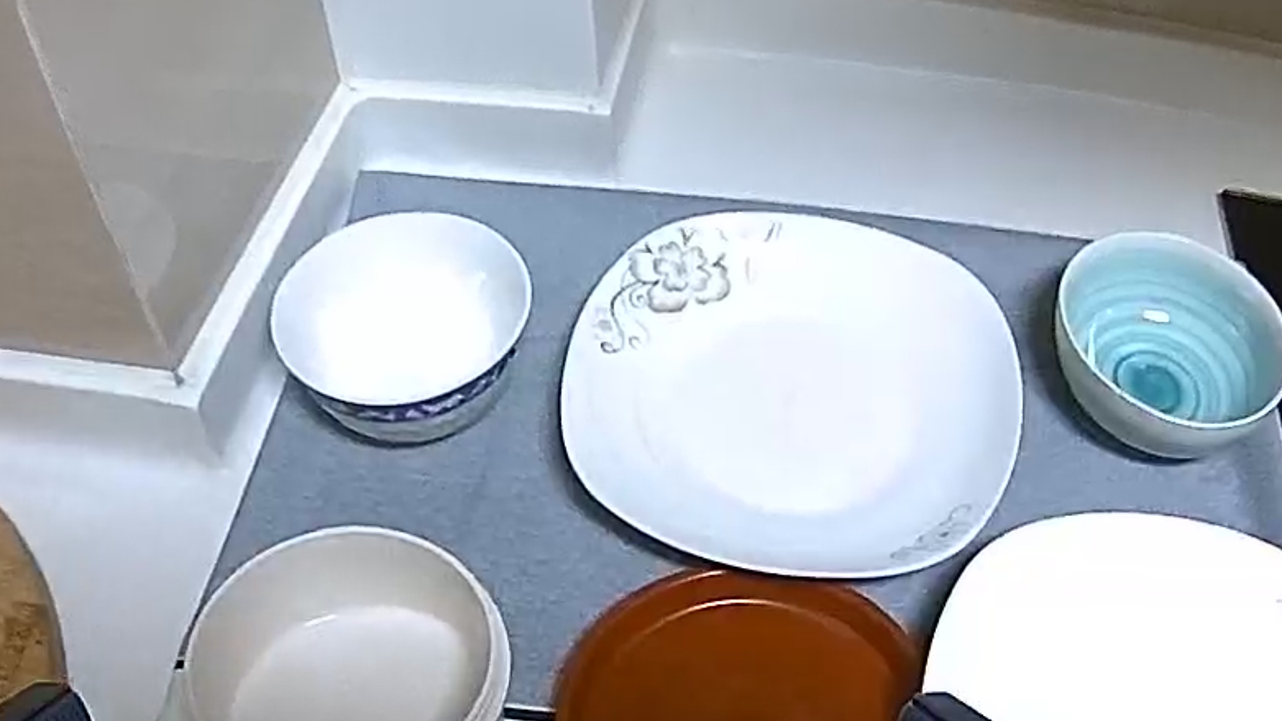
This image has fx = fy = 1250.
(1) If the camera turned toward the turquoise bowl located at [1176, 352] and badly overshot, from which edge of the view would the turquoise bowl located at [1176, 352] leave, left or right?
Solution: Left.
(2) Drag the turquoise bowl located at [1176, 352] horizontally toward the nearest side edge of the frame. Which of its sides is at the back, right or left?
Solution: Left.
